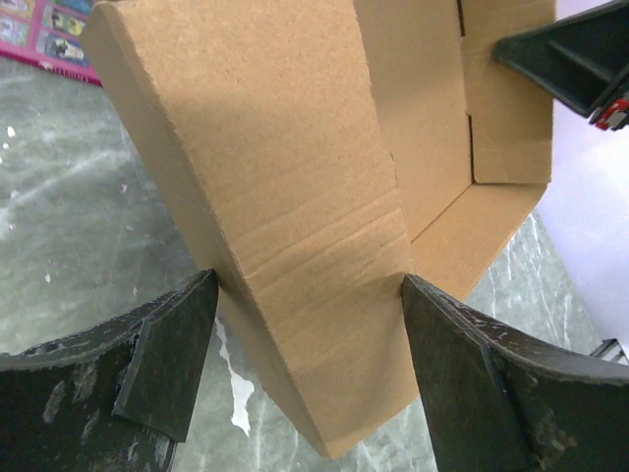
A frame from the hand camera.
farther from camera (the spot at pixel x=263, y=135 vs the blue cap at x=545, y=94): can't see any blue cap
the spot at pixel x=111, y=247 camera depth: 244 mm
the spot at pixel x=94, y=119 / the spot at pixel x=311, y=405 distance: 249 mm
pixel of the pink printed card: x=49, y=39
